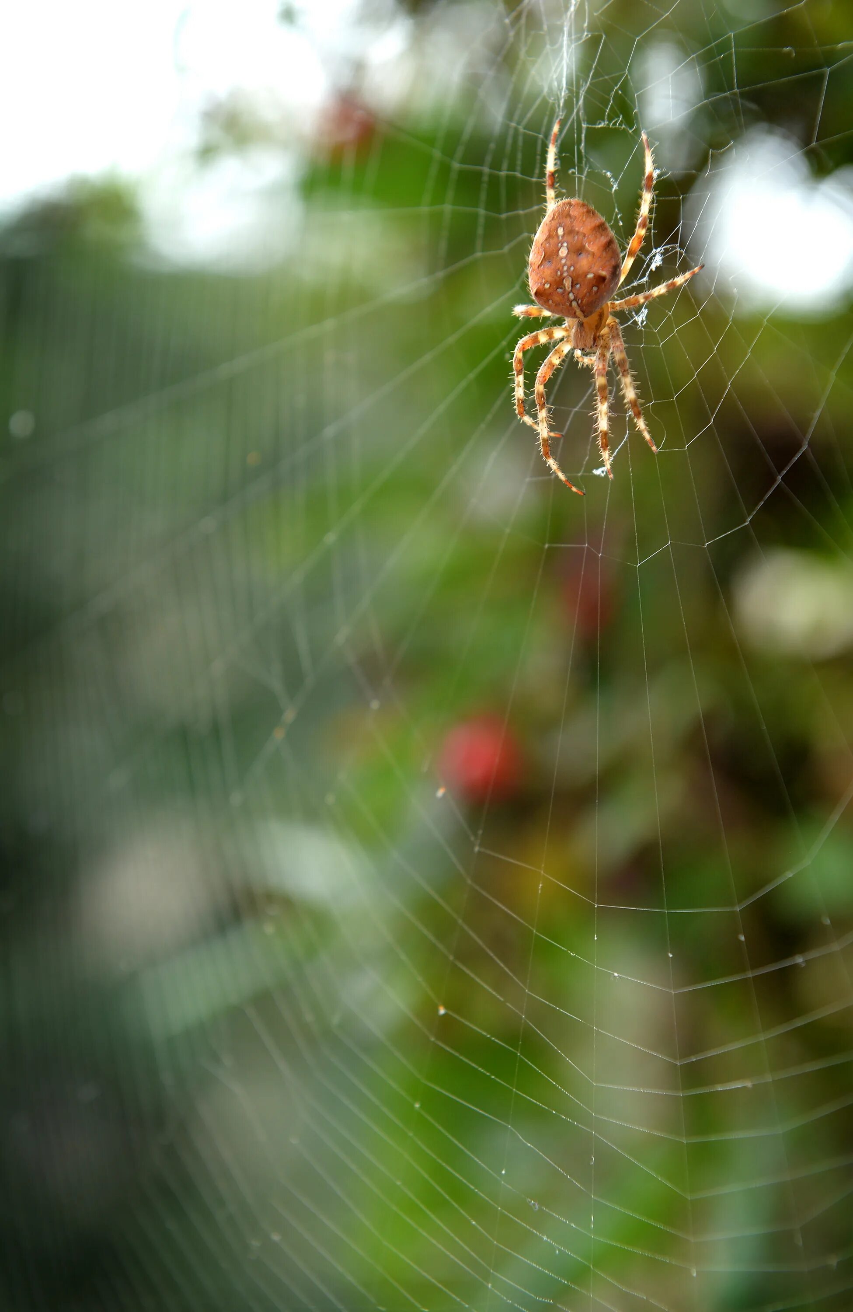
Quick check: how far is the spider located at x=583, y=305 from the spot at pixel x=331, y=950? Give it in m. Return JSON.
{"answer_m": 0.076}
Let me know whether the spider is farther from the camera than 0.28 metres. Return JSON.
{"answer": false}
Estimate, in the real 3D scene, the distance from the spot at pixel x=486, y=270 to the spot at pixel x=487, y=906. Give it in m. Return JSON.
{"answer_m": 0.069}
